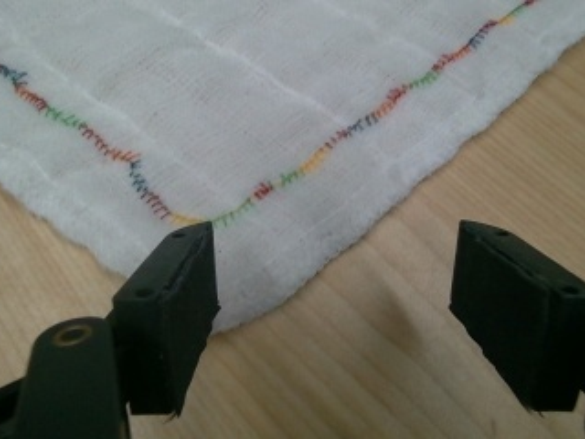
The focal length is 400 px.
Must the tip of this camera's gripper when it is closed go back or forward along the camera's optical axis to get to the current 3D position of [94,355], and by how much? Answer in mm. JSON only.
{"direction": "back", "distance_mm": 53}

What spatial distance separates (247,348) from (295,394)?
0.018 meters

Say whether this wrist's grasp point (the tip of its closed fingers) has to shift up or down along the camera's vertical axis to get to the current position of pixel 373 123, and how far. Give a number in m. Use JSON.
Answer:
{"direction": "up", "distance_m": 0.042}

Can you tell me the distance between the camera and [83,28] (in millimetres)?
156

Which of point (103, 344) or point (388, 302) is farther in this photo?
point (388, 302)

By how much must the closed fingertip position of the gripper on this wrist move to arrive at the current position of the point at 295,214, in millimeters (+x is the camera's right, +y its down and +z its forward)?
(-10, -8, 20)

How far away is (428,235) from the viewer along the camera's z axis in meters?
0.132

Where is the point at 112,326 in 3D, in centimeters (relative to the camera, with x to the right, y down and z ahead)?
(-2.9, 1.8, 6.5)

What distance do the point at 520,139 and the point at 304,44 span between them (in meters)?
0.092

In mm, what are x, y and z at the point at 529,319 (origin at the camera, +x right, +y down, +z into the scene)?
(41, 17, 68)

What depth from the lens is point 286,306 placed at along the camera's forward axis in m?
0.121

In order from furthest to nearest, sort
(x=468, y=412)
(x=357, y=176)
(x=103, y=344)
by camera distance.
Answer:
1. (x=357, y=176)
2. (x=468, y=412)
3. (x=103, y=344)

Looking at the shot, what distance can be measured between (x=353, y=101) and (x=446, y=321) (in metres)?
0.085

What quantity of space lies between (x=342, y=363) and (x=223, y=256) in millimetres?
48

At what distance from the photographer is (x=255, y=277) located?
123 mm

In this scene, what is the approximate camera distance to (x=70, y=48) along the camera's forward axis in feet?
0.498

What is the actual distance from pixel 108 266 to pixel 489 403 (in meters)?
0.120

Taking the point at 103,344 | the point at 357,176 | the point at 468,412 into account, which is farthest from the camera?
the point at 357,176

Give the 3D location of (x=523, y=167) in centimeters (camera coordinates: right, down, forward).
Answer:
(8.5, -1.9, 14.4)

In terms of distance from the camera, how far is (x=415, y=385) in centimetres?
11.4

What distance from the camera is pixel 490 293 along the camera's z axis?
0.260 ft

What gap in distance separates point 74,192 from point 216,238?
0.050 metres

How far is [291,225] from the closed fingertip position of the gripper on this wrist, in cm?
2.2

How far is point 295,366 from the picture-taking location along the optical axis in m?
0.114

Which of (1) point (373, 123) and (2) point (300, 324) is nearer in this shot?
(2) point (300, 324)

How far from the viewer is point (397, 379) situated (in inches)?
4.50

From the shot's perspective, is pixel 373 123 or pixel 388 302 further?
pixel 373 123
